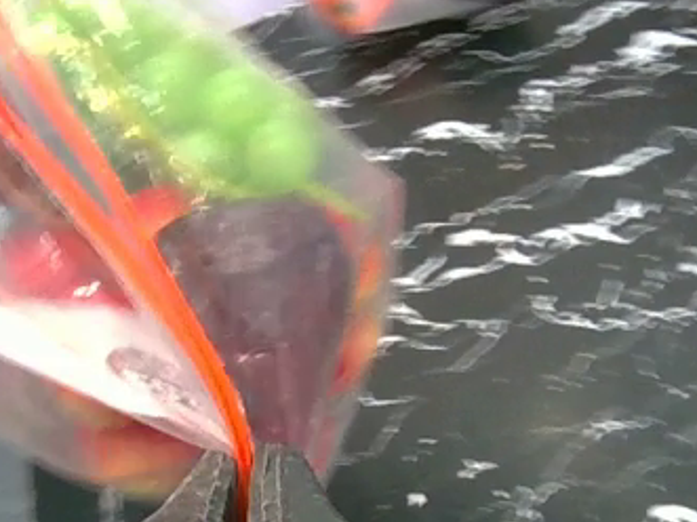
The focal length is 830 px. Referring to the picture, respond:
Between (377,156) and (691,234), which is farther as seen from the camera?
(377,156)

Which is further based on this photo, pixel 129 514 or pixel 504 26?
pixel 504 26

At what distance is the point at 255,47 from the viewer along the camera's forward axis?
0.750 metres

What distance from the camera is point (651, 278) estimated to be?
0.467m

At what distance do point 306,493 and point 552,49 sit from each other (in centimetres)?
56.2

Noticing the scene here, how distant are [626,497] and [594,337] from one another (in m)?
0.095

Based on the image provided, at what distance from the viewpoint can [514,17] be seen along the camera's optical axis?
66.1 cm

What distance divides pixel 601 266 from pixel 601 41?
0.205 metres

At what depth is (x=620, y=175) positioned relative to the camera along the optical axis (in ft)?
1.718

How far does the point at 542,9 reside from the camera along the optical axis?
65.7 centimetres

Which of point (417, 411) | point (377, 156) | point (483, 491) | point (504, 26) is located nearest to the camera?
point (483, 491)

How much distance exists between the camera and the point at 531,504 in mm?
400

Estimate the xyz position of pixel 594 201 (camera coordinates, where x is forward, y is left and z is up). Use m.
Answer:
(0.516, -0.147, 0.035)

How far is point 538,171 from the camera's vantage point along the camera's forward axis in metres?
0.546

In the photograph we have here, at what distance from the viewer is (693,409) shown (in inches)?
16.09

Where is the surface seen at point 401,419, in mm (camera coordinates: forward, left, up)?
(454, -29, -88)

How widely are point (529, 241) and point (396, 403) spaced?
0.432ft
